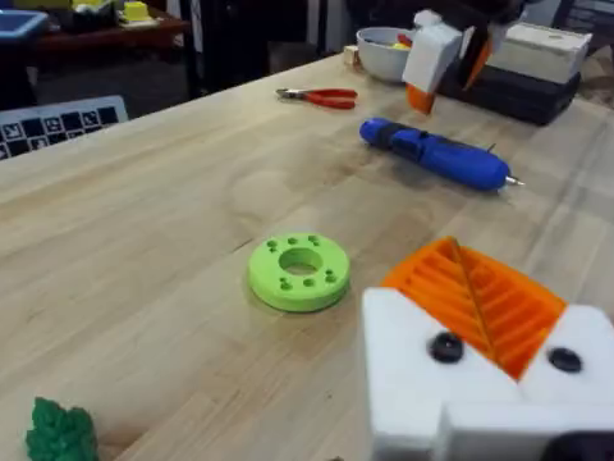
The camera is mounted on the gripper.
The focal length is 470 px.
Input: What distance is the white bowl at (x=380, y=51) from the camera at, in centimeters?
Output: 81 cm
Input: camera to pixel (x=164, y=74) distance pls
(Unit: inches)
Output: 138 in
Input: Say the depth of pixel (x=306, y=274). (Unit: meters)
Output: 0.42 m
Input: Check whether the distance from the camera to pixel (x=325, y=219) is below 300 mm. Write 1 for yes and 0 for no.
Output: 0
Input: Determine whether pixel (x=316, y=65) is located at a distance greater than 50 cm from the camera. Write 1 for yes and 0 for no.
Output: 1
